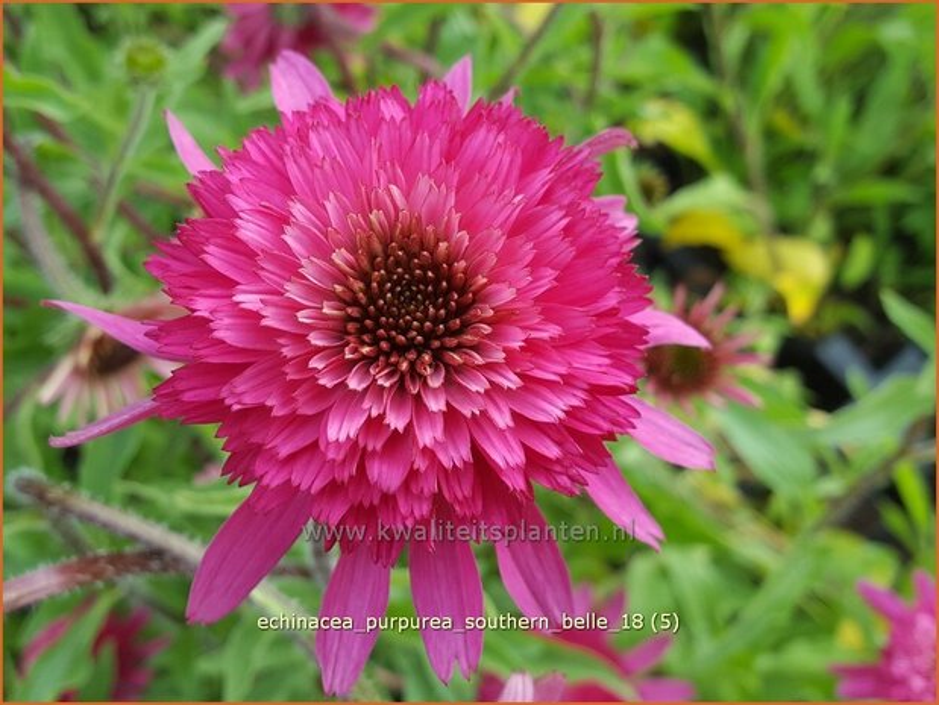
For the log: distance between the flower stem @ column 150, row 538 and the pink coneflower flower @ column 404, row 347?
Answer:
approx. 5.1 cm
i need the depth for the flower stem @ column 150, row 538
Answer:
approx. 21.0 cm
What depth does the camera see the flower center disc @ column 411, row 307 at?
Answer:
approx. 19.4 cm
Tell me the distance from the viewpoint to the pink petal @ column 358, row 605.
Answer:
approx. 18.8 cm
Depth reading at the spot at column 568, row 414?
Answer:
approx. 18.1 cm
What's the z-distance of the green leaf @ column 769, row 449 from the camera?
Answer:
approx. 30.3 cm
